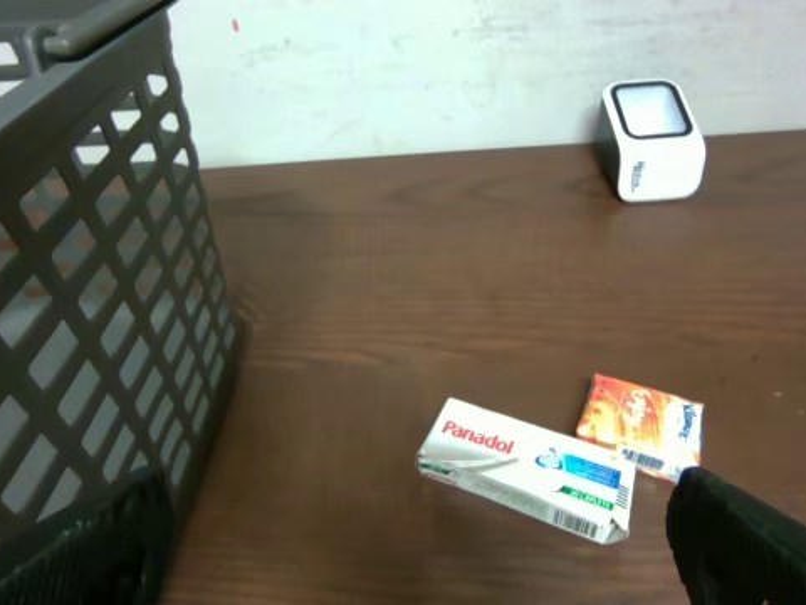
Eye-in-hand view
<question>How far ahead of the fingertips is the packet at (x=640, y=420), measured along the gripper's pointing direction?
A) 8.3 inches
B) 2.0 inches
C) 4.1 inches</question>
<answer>A</answer>
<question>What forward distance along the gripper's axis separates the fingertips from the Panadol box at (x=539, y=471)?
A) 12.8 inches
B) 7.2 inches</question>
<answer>B</answer>
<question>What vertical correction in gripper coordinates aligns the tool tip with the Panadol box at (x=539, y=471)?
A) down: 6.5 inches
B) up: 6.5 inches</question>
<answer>A</answer>
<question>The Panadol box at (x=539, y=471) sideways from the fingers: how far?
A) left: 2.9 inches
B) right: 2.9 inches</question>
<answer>B</answer>
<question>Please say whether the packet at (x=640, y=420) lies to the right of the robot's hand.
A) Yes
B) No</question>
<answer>A</answer>
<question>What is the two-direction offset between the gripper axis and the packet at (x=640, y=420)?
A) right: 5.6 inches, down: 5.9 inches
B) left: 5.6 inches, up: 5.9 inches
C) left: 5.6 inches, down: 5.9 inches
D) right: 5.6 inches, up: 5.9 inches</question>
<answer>A</answer>
